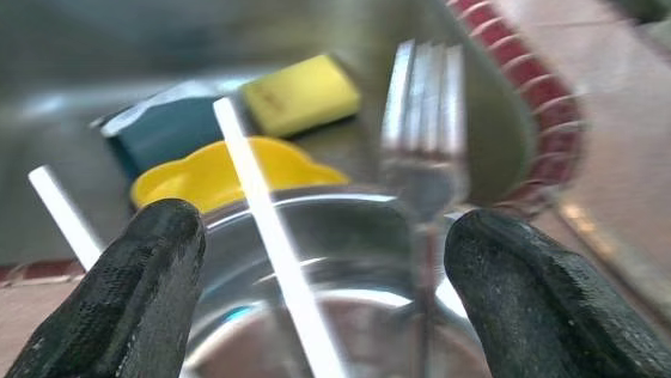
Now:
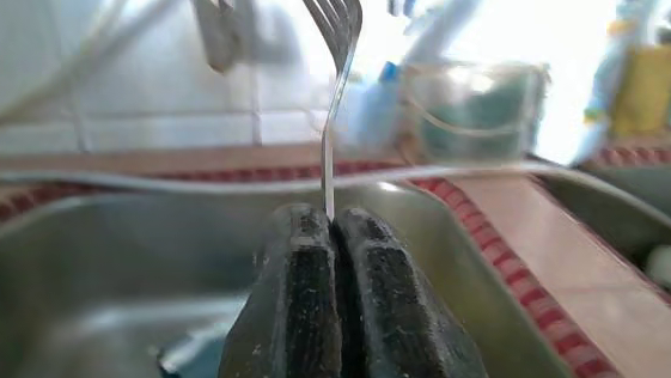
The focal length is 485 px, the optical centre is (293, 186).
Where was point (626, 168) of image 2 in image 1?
out of view
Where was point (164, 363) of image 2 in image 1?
[102, 128]
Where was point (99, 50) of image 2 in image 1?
out of view
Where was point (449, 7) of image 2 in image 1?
out of view
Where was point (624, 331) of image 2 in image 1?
[591, 62]
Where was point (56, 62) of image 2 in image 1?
out of view
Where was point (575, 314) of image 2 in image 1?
[542, 47]
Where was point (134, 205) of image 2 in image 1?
out of view
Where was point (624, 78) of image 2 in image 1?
out of view
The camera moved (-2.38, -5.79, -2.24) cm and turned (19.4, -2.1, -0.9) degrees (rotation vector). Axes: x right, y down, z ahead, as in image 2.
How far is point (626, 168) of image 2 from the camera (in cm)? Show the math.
In image 1: out of view, so can't triangulate
Depth by eye ≈ 47.2 cm
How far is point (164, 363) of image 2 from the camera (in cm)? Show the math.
In image 1: (102, 128)
Lens distortion: small
Without the rotation = (102, 128) rotated by (-19.4, 2.1, 0.9) degrees = (119, 291)
Parallax in y = 291 - 363 = -72 px
Pixels from centre = 291 - 186 = 105 px
Depth = (focal length · move down - pixels from centre · move ahead) / parallax = (485 · (-5.79) - 105 · (-2.24)) / (-72) = (-2808.15 - (-235.2)) / (-72) = -2572.95 / (-72) = 35.7 cm
